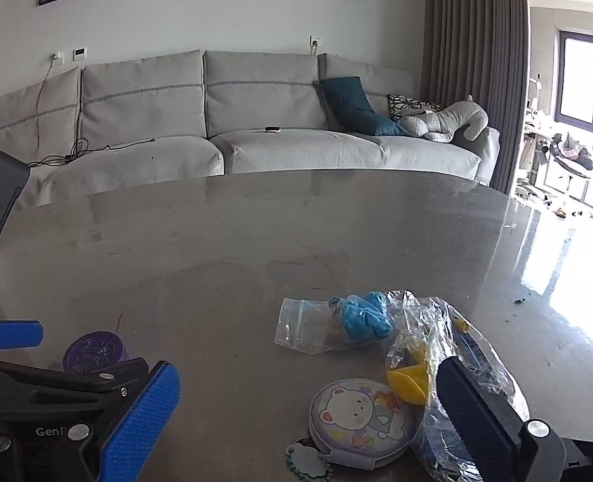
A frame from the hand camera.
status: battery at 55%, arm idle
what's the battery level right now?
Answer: 55%
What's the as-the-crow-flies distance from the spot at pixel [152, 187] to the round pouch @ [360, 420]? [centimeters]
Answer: 55.6
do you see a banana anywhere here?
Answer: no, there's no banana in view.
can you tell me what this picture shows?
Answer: a robot gripper is over a shiny grey surface with a round bear-print case and some clear plastic packaging on it, with a light grey sofa behind.
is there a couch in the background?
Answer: yes, there is
